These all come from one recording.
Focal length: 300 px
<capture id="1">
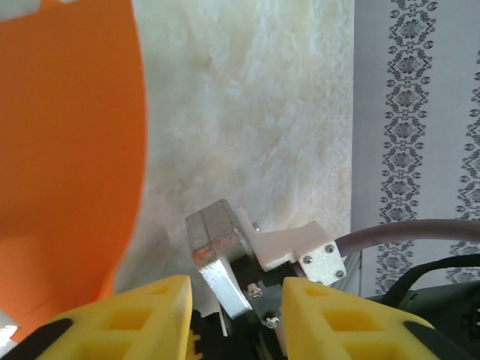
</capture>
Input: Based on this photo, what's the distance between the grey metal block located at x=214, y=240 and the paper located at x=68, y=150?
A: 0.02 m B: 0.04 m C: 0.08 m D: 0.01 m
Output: C: 0.08 m
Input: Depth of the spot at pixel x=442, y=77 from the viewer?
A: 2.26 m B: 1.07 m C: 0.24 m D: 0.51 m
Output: D: 0.51 m
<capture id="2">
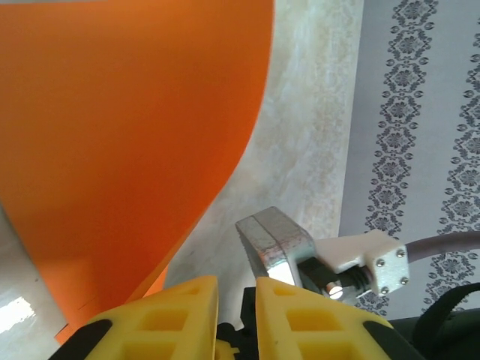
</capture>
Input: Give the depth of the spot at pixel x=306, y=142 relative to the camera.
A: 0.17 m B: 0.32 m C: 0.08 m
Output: B: 0.32 m
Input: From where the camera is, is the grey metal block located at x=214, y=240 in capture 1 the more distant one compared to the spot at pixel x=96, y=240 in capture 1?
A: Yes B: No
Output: B: No
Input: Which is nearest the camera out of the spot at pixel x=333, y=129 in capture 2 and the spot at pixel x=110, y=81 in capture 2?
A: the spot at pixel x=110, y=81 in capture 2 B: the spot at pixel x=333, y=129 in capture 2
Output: A: the spot at pixel x=110, y=81 in capture 2
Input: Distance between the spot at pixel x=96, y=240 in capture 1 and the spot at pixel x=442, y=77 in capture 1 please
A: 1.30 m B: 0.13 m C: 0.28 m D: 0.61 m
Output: D: 0.61 m
